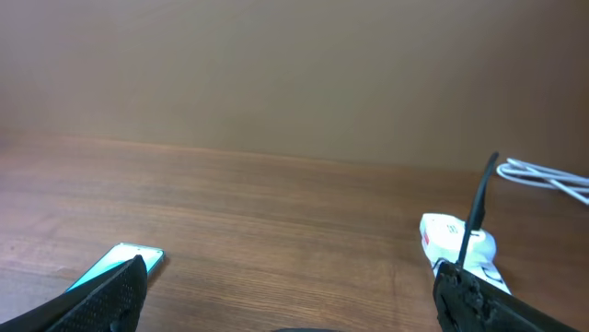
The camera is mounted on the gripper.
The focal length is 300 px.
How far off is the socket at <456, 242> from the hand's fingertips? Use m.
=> That's about 0.292 m.
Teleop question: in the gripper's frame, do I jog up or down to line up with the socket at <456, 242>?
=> Move the gripper down.
